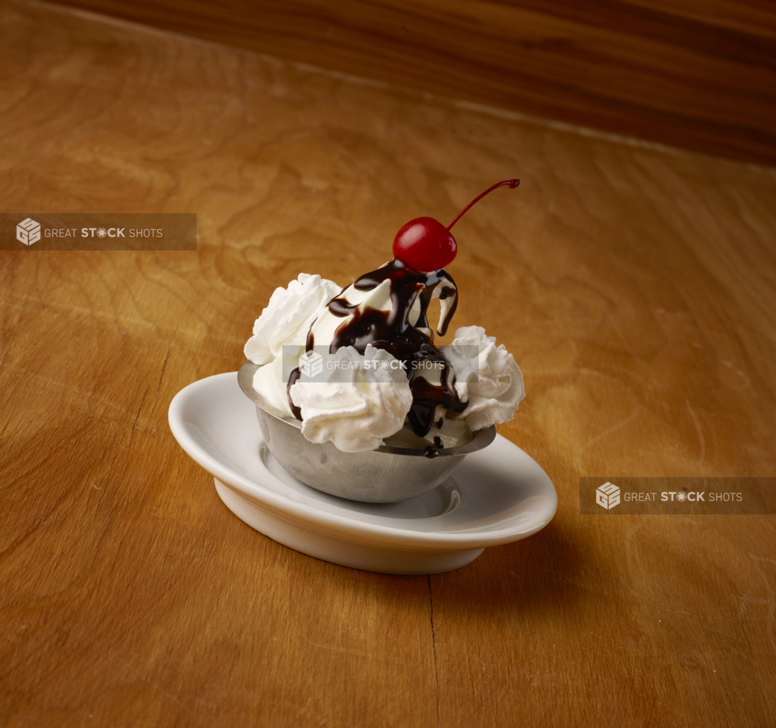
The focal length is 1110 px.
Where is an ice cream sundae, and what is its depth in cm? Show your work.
Position in the image: (382, 354)
Edges: (245, 352), (513, 359)
Apparent span = sqrt((513 - 245)^2 + (359 - 352)^2) = 268 px
Actual span ≈ 9.8 cm
Depth = focal length * actual span / apparent span = 1110 * 9.8 / 268 = 40.6 cm
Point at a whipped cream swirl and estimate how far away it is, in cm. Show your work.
Position in the image: (355, 400)
Edges: (302, 425), (405, 377)
Apparent span = sqrt((405 - 302)^2 + (425 - 377)^2) = 114 px
Actual span ≈ 3.9 cm
Depth = focal length * actual span / apparent span = 1110 * 3.9 / 114 = 38.0 cm
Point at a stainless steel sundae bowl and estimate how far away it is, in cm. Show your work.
Position in the image: (354, 466)
Edges: (263, 434), (445, 478)
Apparent span = sqrt((445 - 263)^2 + (478 - 434)^2) = 187 px
Actual span ≈ 6.7 cm
Depth = focal length * actual span / apparent span = 1110 * 6.7 / 187 = 39.8 cm
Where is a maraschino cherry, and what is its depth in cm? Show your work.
Position in the image: (432, 238)
Edges: (401, 260), (518, 179)
Apparent span = sqrt((518 - 401)^2 + (260 - 179)^2) = 142 px
Actual span ≈ 5.1 cm
Depth = focal length * actual span / apparent span = 1110 * 5.1 / 142 = 39.9 cm
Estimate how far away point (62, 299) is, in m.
0.521
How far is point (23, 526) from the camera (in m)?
0.378
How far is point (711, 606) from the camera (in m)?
0.434
